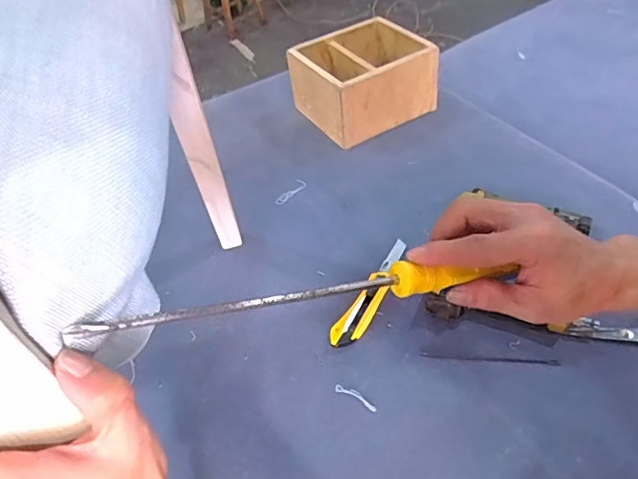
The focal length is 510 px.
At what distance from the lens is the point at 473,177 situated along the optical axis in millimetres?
860

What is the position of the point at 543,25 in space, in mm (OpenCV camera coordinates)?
(560, -534, 1272)

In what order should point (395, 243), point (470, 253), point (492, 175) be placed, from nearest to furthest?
point (470, 253), point (395, 243), point (492, 175)

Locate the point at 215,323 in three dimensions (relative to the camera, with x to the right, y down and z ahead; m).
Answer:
(-0.144, 0.117, 0.709)

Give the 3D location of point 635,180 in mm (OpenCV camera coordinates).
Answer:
(529, -98, 849)

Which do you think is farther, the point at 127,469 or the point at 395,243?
the point at 395,243

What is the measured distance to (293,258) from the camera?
0.764m

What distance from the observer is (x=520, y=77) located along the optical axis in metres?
1.133

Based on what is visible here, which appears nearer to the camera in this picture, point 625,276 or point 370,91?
point 625,276

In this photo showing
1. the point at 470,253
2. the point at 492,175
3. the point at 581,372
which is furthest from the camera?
the point at 492,175

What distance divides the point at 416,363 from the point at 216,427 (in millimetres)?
255

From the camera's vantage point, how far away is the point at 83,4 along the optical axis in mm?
328

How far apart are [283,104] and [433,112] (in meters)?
0.309

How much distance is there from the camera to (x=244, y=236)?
0.806 meters

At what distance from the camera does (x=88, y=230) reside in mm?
250

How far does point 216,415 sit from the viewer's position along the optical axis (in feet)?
2.017

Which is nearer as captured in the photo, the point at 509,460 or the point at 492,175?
the point at 509,460

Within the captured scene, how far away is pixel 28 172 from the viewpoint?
0.232 m

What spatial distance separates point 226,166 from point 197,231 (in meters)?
0.152

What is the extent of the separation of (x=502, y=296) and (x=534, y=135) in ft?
2.257

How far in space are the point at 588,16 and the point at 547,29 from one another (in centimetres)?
11.5

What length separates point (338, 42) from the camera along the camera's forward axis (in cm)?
98.7

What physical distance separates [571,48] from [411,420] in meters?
0.984
